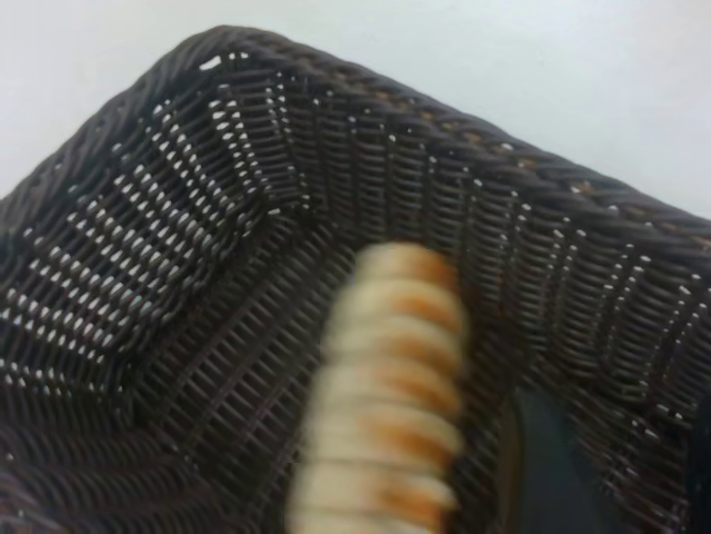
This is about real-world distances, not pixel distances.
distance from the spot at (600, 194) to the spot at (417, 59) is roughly 0.213 m
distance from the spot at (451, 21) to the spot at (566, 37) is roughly 0.068 m
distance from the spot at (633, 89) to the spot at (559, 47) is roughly 0.051 m
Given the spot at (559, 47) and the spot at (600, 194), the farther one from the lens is the spot at (559, 47).
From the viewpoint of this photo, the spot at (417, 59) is 0.403 m away.
